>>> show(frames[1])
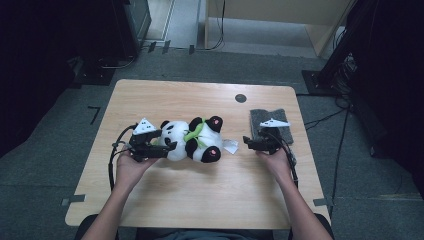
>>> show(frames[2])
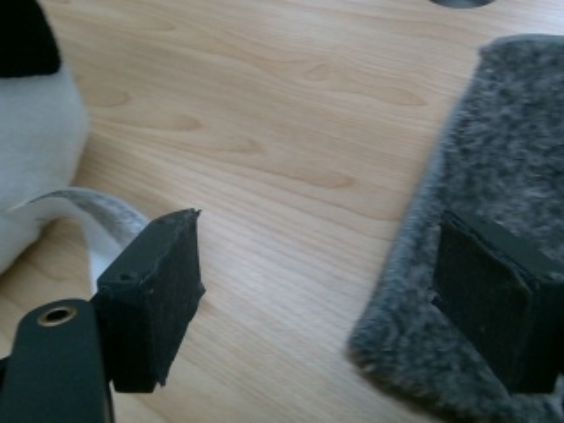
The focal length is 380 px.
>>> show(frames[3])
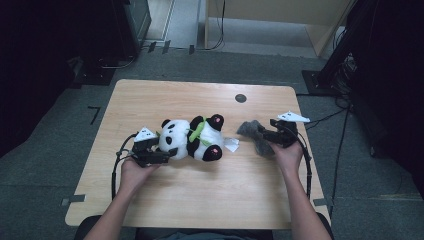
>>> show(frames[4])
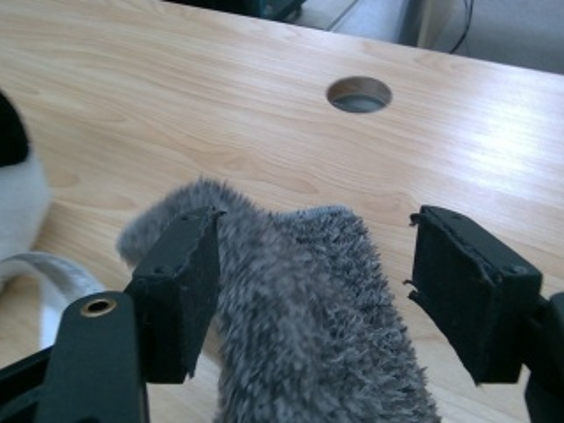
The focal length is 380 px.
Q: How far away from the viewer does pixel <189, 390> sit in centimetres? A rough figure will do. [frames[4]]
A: 16
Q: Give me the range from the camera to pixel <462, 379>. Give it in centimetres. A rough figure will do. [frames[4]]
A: 16
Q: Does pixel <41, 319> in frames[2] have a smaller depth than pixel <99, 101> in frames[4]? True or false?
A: true
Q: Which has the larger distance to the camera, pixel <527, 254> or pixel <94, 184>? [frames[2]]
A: pixel <94, 184>
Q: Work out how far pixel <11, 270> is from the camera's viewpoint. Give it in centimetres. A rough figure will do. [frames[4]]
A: 19
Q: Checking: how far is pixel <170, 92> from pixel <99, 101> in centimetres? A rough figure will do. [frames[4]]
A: 6
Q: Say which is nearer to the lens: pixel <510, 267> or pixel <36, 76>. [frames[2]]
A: pixel <510, 267>
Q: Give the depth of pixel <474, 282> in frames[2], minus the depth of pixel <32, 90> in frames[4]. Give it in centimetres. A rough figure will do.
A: -25
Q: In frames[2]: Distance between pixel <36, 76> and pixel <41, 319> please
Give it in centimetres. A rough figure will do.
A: 12
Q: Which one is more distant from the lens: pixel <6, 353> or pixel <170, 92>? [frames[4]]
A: pixel <170, 92>
